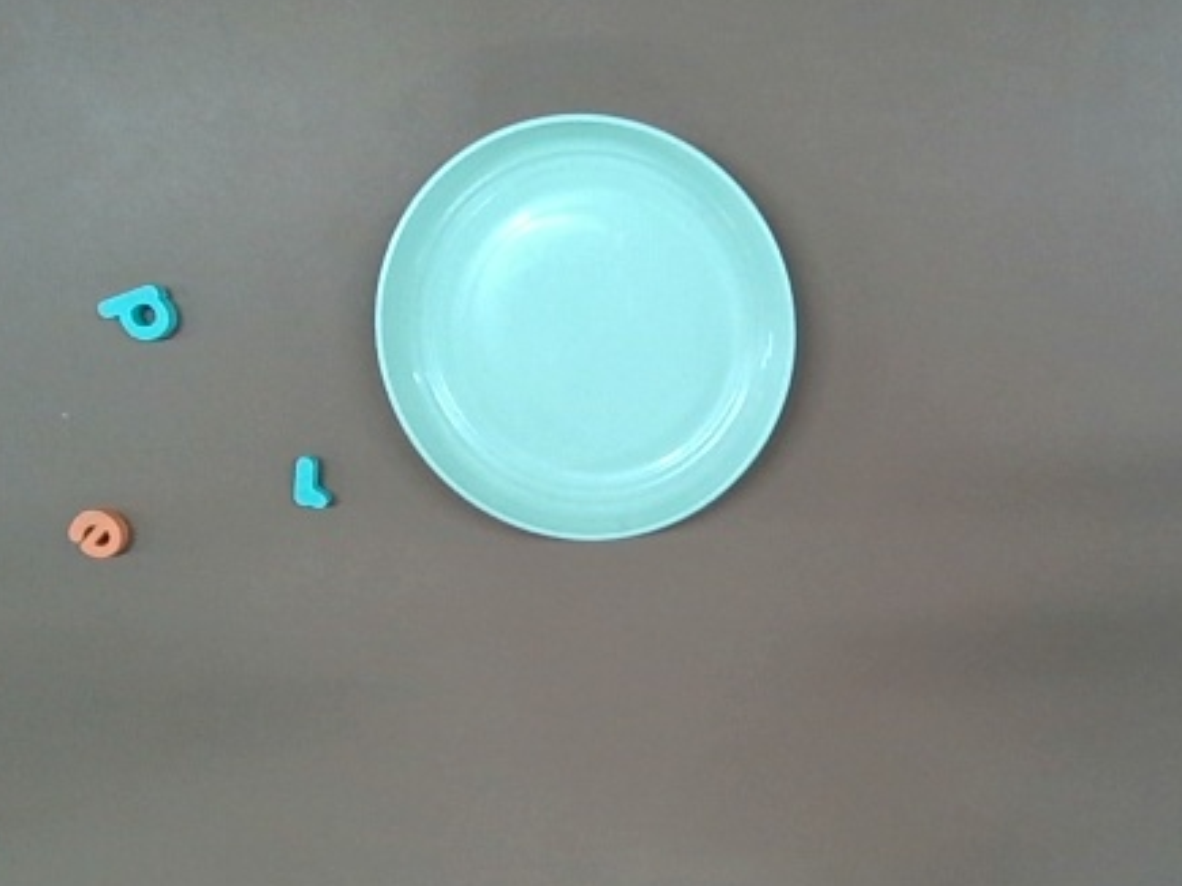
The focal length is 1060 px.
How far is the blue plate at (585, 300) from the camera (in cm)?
50.0
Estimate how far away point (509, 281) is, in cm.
51.1
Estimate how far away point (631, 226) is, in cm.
50.5
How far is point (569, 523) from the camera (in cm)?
52.9
